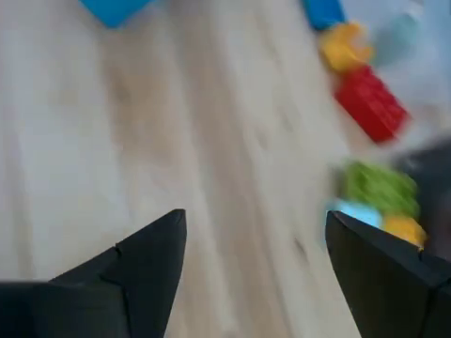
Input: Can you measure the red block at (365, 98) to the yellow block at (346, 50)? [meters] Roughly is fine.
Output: Estimated: 0.04 m.
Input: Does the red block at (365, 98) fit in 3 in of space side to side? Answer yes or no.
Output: Yes
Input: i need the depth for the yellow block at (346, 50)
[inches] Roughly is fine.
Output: 10 in, roughly.
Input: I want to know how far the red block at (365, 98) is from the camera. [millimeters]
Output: The red block at (365, 98) sits about 242 mm away.
